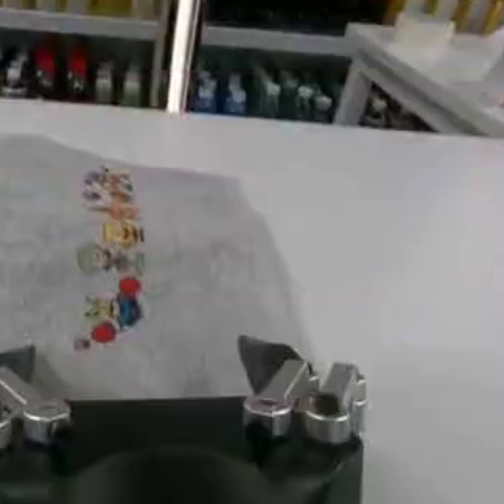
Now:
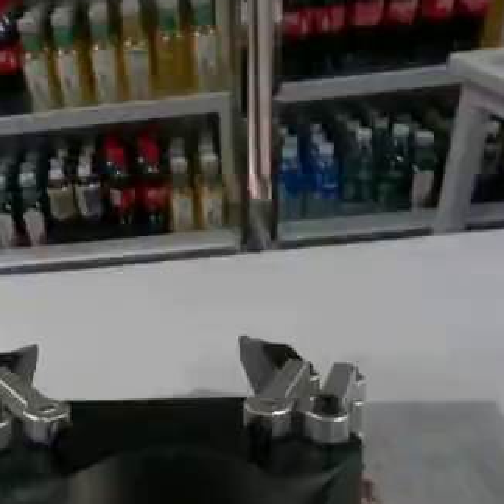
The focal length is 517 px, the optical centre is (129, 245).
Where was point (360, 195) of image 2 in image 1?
hidden
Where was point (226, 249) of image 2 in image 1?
hidden
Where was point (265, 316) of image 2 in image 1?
[112, 140]
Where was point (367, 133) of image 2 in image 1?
[277, 89]
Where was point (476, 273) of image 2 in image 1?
[280, 141]
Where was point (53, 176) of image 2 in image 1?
out of view
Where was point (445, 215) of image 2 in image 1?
hidden
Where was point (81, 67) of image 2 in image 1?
out of view
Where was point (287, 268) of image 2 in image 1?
[142, 118]
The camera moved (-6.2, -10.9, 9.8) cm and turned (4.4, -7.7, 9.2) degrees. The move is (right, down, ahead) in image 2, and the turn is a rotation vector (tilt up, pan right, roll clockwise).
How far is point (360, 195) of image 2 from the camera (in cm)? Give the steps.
In image 1: hidden, so can't triangulate
Depth by eye ≈ 119.8 cm
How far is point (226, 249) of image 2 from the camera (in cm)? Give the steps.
In image 1: hidden, so can't triangulate
Depth by eye ≈ 121.6 cm
